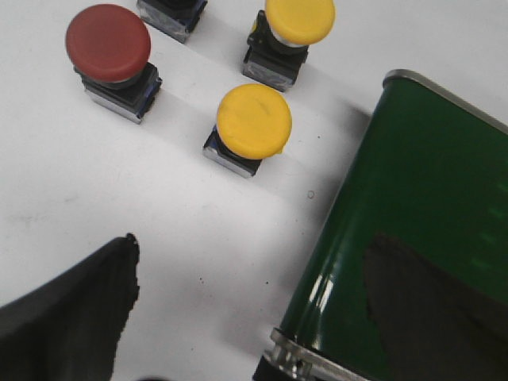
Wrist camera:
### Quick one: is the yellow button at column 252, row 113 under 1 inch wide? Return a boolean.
False

